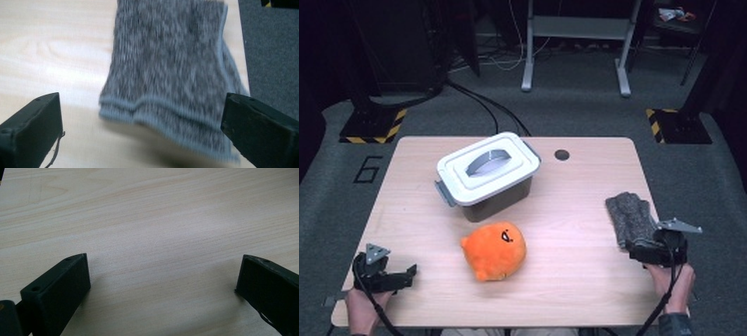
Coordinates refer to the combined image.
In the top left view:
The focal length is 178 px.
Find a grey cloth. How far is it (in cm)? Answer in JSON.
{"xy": [175, 71], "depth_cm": 13.3}
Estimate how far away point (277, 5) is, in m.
1.070
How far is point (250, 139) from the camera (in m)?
0.073
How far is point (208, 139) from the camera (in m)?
0.128
